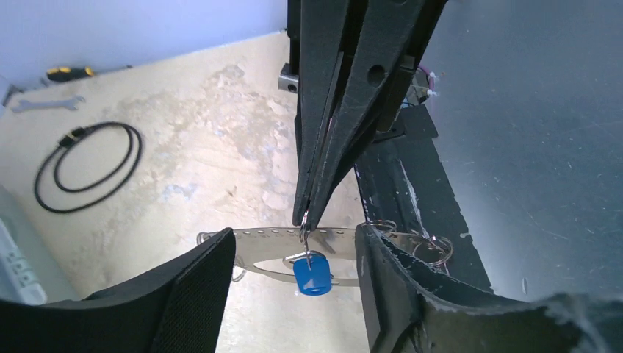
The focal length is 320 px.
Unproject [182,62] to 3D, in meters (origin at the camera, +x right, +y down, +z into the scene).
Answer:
(-0.279, -0.244, 0.654)

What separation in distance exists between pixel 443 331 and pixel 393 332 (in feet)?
0.133

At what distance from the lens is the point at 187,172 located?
49.0 centimetres

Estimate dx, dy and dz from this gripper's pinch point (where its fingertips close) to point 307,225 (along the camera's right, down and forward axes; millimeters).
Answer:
(3, -1, 12)

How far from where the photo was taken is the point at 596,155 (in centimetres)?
38.5

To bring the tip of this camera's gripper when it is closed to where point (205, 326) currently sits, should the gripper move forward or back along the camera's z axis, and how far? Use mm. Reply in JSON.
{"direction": "back", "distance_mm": 44}

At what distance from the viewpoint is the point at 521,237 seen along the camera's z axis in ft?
1.146

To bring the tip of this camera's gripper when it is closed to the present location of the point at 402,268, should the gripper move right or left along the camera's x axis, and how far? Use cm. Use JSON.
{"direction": "right", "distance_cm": 3.4}

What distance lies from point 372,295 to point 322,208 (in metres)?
0.049

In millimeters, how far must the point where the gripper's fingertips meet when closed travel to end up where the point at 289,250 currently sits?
33

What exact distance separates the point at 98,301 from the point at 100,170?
561mm

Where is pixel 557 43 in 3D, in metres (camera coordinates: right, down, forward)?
(0.383, -0.215, 0.496)

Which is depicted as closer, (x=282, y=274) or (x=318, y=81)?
(x=318, y=81)

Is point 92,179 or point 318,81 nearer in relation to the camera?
point 318,81

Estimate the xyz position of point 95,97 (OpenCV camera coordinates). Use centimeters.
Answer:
(-45.4, -16.8, 64.0)

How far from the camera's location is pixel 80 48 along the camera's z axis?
2.243 ft

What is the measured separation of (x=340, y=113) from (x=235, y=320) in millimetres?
307

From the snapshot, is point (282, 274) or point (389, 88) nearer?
point (389, 88)

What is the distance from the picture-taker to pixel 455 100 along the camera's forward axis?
0.468 m

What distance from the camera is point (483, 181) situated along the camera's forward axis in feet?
1.289

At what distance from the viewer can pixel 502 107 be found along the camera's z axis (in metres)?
0.447

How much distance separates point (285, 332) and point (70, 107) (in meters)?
0.631

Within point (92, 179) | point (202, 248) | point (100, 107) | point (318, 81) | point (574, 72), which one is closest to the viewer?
point (202, 248)

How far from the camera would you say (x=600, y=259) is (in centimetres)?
32.4

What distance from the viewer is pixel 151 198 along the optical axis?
0.476 m

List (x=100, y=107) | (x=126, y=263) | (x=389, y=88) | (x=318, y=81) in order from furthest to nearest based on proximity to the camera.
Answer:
(x=100, y=107), (x=126, y=263), (x=389, y=88), (x=318, y=81)

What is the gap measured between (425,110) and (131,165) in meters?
0.477
